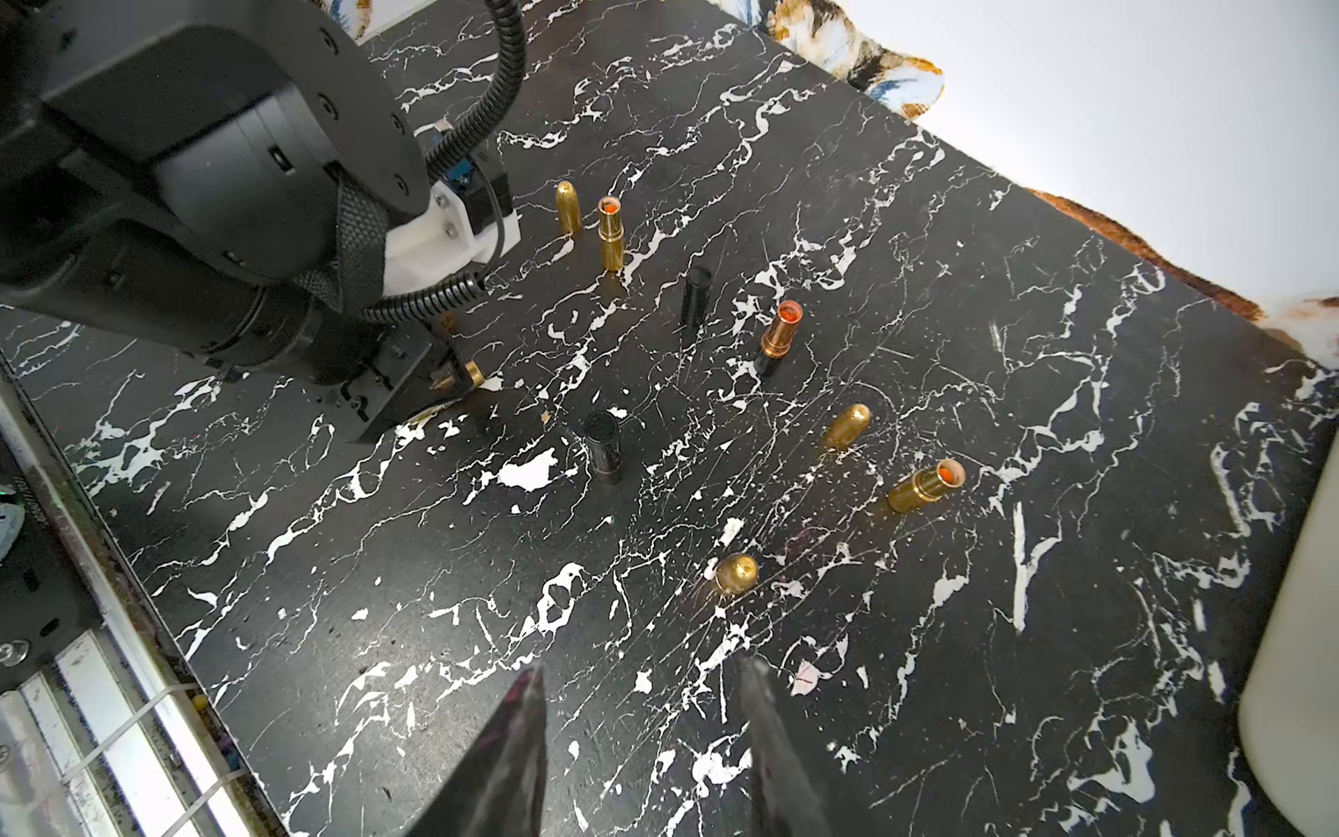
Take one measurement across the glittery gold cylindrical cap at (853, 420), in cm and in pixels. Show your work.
True size ≈ 4.0 cm
Opposite edges: (829, 447), (867, 406)
Apparent size = √((867 - 829)² + (447 - 406)²) = 56 px
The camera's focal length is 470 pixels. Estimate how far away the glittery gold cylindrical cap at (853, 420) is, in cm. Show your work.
Depth = focal length · true size / apparent size = 470 · 4.0 / 56 = 33.6 cm
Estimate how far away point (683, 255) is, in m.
0.401
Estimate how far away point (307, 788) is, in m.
0.265
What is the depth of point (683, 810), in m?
0.263
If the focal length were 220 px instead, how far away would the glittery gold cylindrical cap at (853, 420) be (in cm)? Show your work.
Depth = focal length · true size / apparent size = 220 · 4.0 / 56 = 15.7 cm
